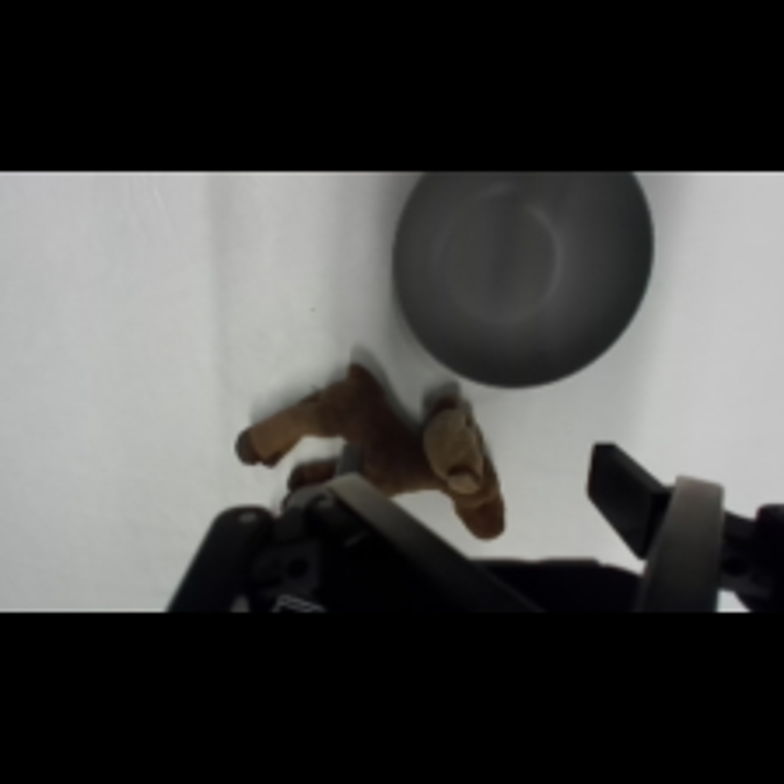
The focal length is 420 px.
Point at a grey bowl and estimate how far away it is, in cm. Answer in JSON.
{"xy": [509, 278], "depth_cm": 34.9}
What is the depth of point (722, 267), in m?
0.35
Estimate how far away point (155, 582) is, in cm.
42.3
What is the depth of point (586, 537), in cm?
40.8
